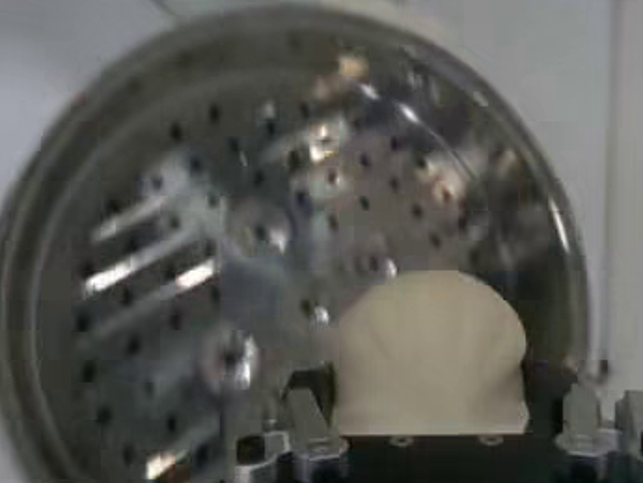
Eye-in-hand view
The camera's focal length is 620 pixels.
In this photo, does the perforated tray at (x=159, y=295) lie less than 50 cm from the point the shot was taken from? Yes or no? Yes
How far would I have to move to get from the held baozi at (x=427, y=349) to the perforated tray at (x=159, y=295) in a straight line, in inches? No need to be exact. 7 in
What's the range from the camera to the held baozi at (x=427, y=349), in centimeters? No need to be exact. 22 cm
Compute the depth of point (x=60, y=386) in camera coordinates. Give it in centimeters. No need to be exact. 32 cm
